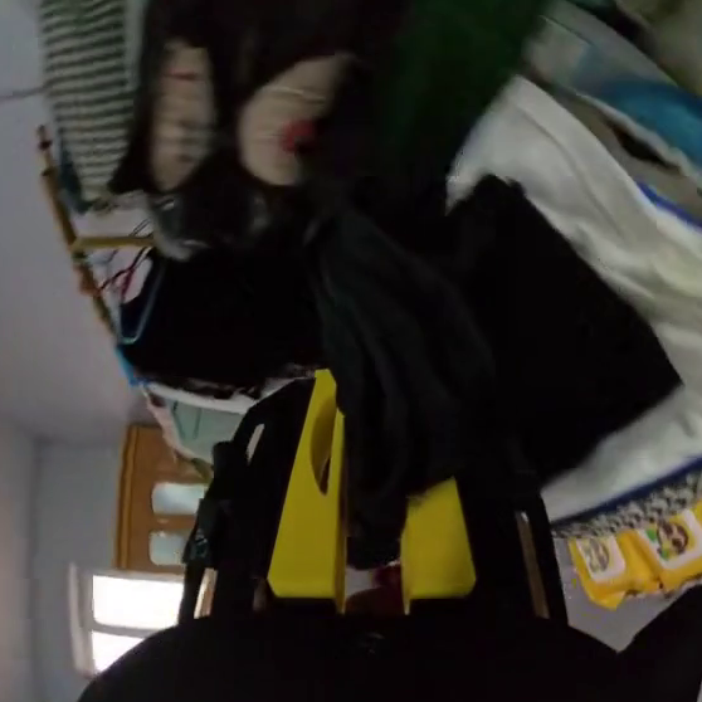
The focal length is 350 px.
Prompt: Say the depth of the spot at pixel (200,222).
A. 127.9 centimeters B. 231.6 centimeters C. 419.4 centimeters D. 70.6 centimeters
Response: D. 70.6 centimeters

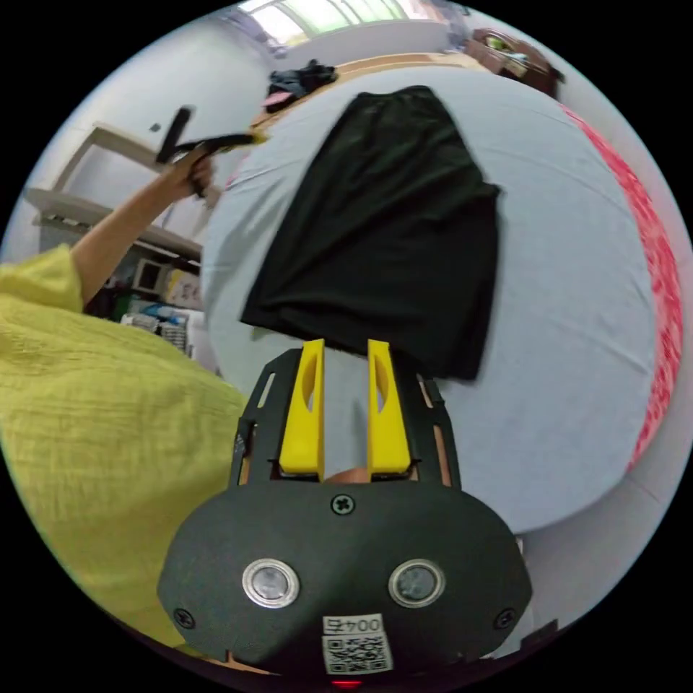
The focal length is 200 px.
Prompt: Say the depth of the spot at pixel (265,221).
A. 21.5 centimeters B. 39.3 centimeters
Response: B. 39.3 centimeters

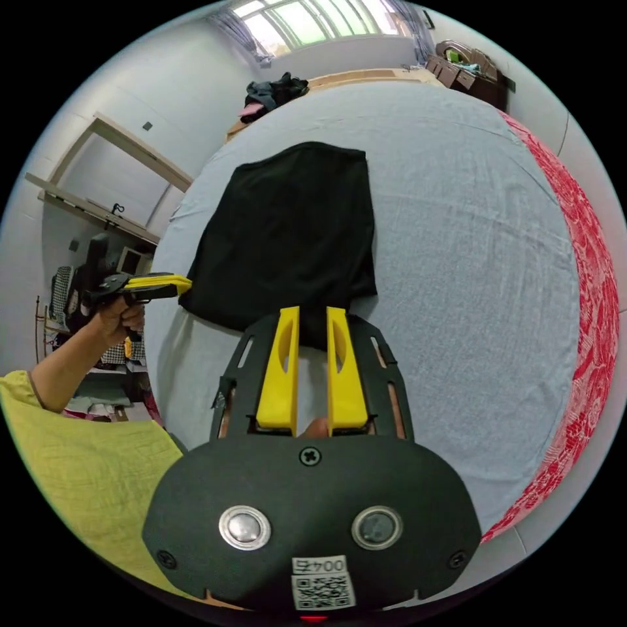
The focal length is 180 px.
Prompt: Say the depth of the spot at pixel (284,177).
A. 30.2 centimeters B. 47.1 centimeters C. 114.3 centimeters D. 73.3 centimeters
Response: A. 30.2 centimeters

